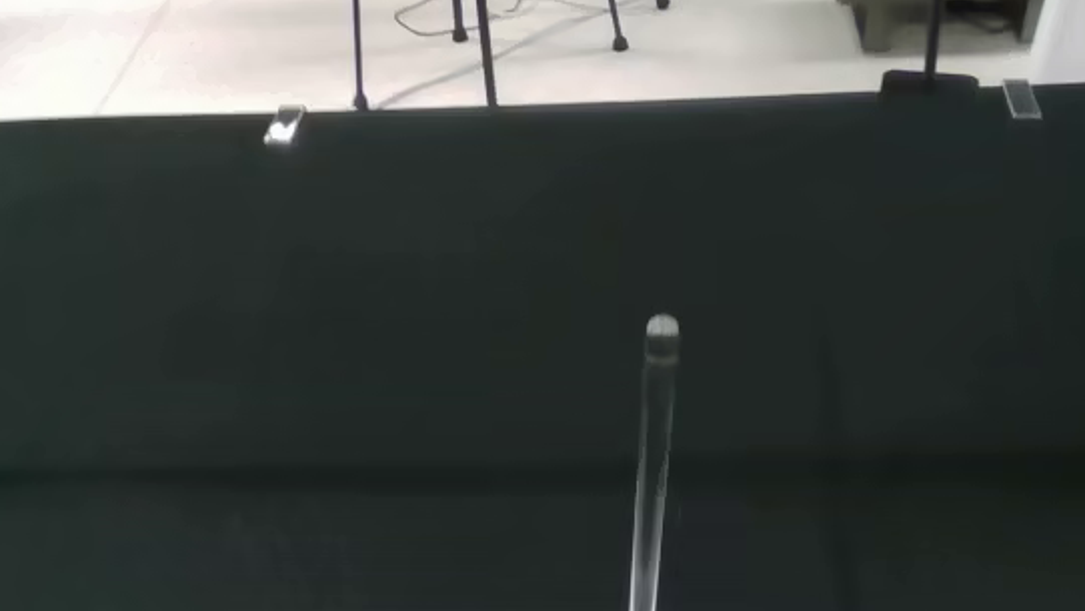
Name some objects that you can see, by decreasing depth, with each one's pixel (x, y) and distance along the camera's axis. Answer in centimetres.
1. metal clip: [281, 131], 84.5 cm
2. metal clip: [1021, 103], 81.6 cm

